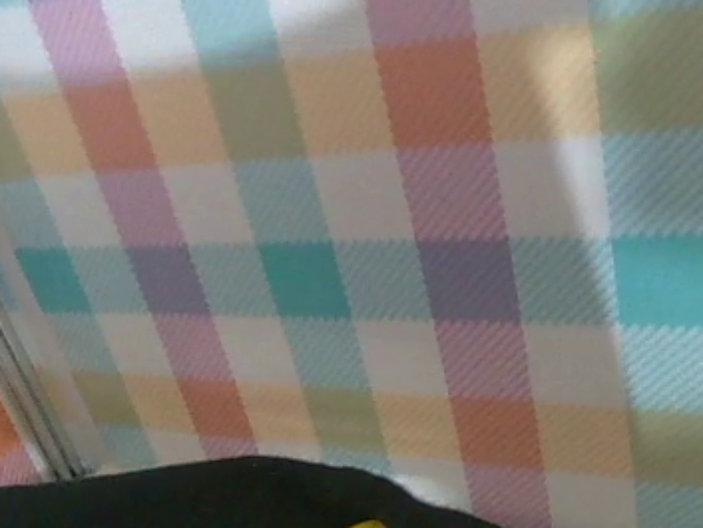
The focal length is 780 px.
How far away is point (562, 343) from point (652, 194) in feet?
0.548

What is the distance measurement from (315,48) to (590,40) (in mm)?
227

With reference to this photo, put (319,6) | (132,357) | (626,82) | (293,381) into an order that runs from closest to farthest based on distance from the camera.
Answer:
(626,82), (319,6), (293,381), (132,357)

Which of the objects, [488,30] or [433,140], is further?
[433,140]

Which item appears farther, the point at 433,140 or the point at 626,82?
the point at 433,140

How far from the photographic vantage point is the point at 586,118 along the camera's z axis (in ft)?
1.937

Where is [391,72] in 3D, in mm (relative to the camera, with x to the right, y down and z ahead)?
(33, -156, 640)

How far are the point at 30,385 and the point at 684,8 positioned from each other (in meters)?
0.909

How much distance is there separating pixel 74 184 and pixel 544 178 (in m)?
0.509

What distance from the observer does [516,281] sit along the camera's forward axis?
68.6cm

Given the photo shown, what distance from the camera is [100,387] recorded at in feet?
3.343

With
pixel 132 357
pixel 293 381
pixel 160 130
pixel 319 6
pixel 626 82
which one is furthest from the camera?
pixel 132 357

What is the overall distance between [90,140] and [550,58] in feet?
1.574

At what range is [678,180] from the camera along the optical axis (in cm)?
58.2

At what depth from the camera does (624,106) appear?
573mm

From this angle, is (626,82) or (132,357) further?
(132,357)

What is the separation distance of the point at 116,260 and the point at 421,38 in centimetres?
45.2

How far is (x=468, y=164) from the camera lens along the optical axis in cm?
65.0

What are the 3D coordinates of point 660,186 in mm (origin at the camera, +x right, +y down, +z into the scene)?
(239, -60, 591)

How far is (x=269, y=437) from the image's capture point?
3.043 feet

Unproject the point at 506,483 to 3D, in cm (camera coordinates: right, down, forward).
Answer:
(16.3, 22.9, 80.5)

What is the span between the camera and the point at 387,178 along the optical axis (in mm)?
690

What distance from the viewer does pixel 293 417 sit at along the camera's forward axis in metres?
0.893
